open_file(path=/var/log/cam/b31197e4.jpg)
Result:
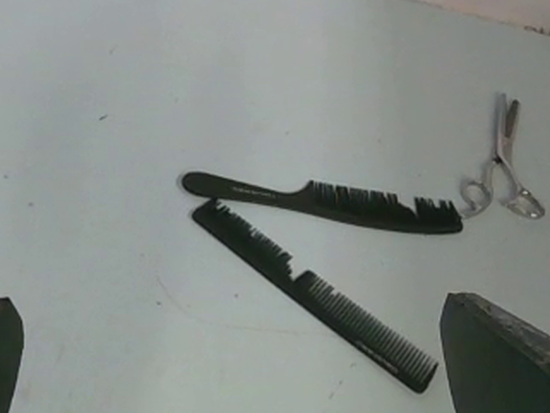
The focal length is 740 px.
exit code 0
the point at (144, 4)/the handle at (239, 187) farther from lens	the point at (144, 4)
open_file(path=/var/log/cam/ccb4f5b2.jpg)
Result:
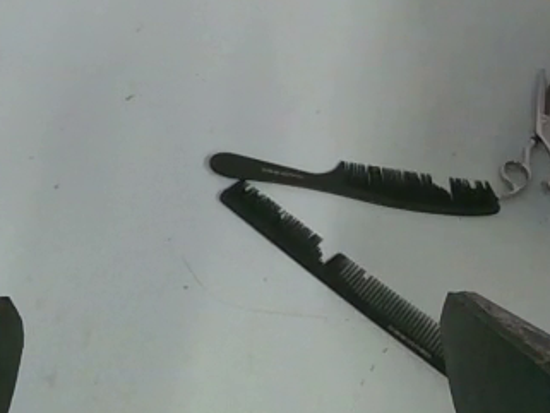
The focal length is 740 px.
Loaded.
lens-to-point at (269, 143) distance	52.0 cm
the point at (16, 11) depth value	54.9 cm
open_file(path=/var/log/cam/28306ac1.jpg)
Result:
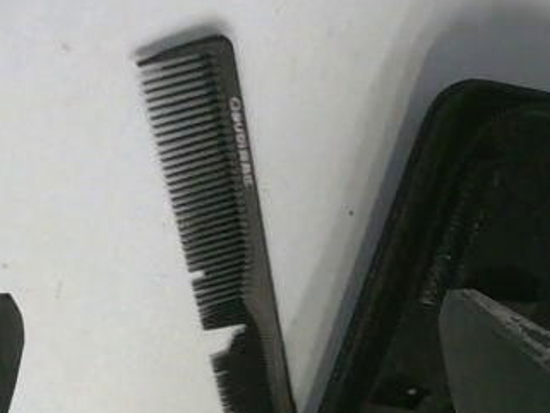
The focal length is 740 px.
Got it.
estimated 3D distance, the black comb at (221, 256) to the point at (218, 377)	5.2 cm
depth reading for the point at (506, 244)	27.7 cm
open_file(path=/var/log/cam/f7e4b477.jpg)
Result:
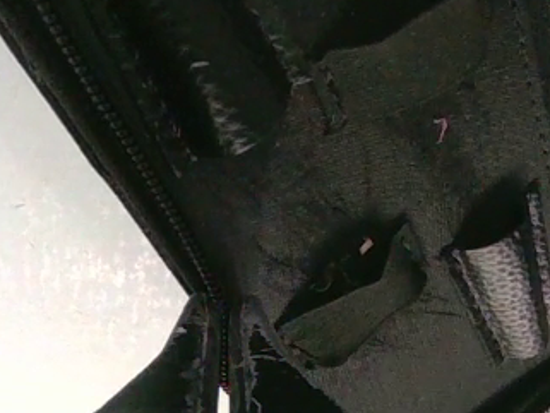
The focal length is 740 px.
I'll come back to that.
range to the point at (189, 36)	13.7 cm
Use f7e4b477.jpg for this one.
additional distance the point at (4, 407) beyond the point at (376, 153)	4.3 cm
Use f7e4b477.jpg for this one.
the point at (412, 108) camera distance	16.7 cm
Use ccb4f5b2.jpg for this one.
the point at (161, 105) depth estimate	51.9 cm
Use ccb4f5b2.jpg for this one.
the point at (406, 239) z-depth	49.4 cm
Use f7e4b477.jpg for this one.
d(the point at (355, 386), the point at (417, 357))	1.9 cm
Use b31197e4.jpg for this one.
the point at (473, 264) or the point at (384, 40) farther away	the point at (384, 40)
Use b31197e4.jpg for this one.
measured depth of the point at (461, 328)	13.9 cm
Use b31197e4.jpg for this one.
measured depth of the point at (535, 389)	10.5 cm
